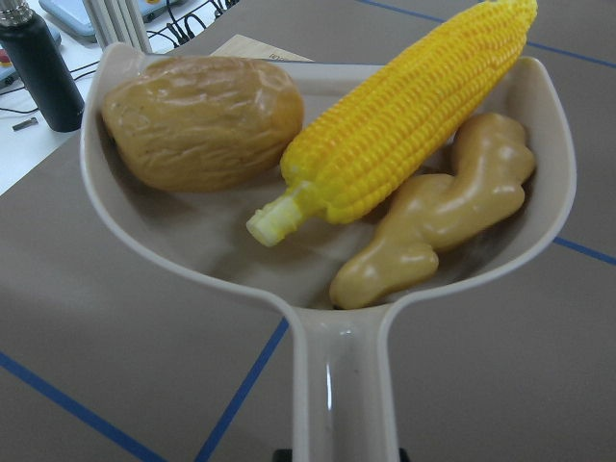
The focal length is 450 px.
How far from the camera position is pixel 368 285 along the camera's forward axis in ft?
0.569

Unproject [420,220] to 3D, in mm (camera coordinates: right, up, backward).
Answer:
(45, 5, -180)

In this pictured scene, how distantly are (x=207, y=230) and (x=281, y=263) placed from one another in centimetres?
3.7

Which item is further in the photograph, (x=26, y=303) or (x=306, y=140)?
(x=26, y=303)

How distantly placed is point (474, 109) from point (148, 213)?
0.156 metres

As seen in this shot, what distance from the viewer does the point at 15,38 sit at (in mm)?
685

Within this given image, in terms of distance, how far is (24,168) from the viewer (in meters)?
0.725

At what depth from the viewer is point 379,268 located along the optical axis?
175 mm

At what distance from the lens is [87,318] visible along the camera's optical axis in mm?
456

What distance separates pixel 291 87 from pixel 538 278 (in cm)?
39.5

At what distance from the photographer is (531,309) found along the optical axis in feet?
1.504

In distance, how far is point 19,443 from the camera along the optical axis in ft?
1.268

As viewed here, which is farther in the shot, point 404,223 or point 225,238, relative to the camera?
point 225,238

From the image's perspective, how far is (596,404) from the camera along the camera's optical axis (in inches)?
15.89

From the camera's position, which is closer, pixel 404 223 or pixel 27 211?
pixel 404 223

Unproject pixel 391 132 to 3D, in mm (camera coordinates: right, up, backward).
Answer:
(34, 41, -183)

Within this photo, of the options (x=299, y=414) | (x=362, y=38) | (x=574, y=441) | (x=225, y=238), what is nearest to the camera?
(x=299, y=414)

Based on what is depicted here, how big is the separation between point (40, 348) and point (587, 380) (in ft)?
1.718

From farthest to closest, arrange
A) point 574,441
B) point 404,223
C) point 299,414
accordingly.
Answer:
point 574,441, point 404,223, point 299,414

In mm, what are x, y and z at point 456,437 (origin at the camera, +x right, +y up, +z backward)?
(129, -177, -389)

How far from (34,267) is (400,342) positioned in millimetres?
403

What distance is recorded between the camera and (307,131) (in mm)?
185

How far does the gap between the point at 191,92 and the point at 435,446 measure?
351 millimetres
